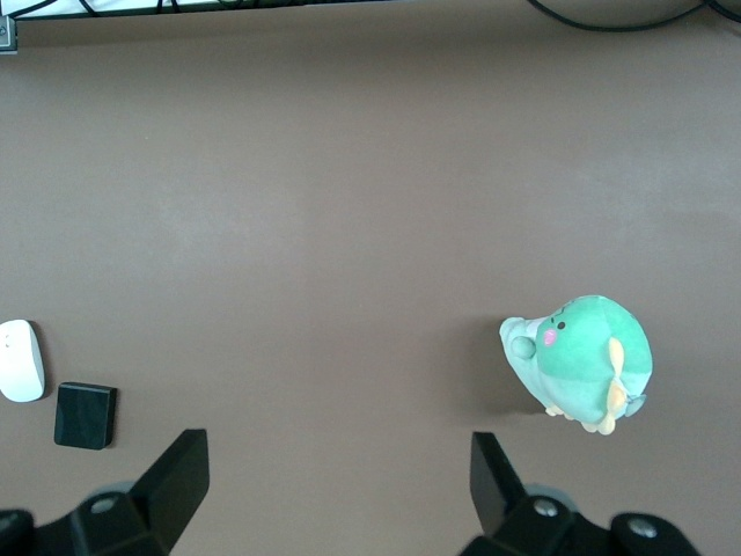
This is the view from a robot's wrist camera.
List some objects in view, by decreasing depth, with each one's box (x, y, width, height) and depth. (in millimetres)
1. black square box: [54, 382, 63, 67], 604 mm
2. white computer mouse: [0, 320, 45, 82], 598 mm
3. turquoise plush toy: [500, 295, 153, 139], 411 mm

